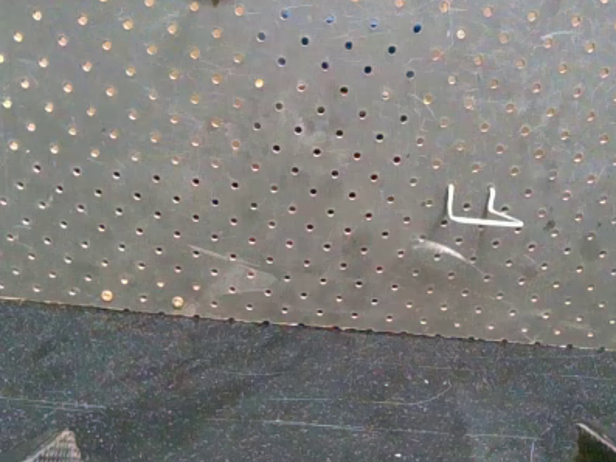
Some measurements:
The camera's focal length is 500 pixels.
> The pegboard located at 290,148: left or right of the hand?
left
> How far ahead, along the approach direction, is the pegboard located at 290,148 from the gripper fingers? I need it in mm. Digits only.
253
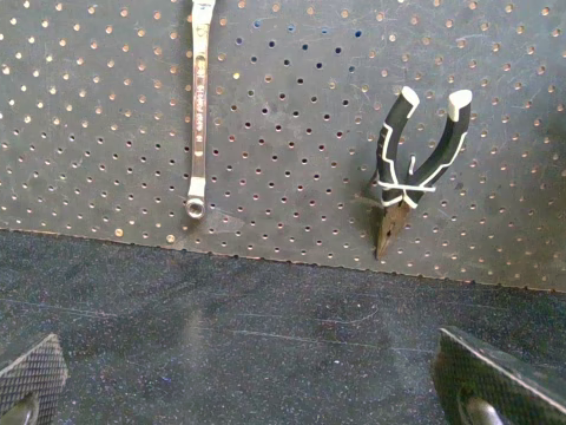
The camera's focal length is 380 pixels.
> The wrench located at 201,108: left or right of the hand?
left
> How far ahead, along the approach direction, is the wrench located at 201,108 from the gripper fingers? I need it in mm. Digits only.
248
